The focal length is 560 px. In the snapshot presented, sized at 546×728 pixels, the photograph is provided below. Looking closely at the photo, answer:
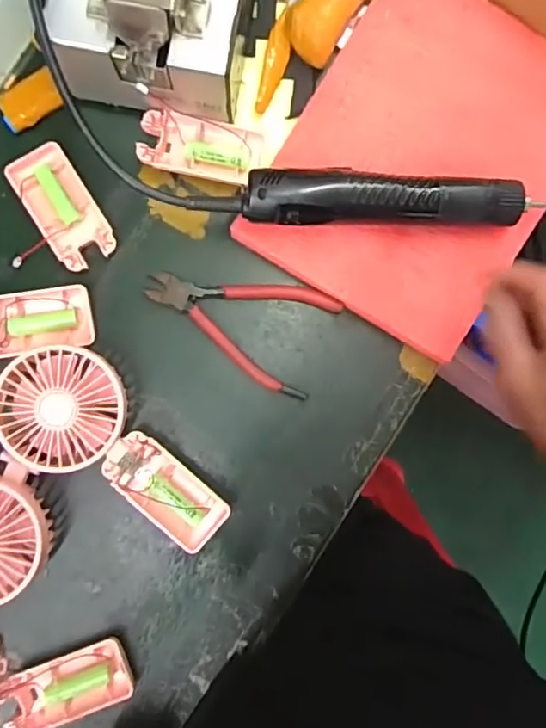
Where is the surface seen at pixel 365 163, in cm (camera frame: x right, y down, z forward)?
(7.1, -15.3, 43.2)

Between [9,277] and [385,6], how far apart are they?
1.168 ft

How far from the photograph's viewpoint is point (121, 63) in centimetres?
37.6

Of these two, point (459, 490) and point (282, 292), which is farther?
point (459, 490)

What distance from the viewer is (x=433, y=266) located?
1.411 feet

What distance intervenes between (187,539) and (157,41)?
13.37 inches

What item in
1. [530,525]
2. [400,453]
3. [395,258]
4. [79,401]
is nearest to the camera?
[79,401]

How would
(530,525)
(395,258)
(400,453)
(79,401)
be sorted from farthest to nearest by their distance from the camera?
(400,453) → (530,525) → (395,258) → (79,401)

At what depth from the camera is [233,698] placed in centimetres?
42.7

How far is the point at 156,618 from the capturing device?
42.8cm

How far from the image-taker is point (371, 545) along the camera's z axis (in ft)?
1.628

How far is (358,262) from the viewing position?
43.3 centimetres

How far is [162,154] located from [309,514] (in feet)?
0.983

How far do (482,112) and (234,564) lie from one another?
0.397m

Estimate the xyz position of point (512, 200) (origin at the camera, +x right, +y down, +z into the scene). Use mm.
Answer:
(171, -117, 404)

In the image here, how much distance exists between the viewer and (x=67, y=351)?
39.6 cm

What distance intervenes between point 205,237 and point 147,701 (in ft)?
1.172

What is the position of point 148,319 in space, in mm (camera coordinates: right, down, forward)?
(-96, -34, 430)

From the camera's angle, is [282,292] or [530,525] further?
[530,525]

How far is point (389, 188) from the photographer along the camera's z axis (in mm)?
390

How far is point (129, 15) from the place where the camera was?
34.6 centimetres

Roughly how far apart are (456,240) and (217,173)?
0.621 feet

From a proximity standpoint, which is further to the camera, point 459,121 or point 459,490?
point 459,490
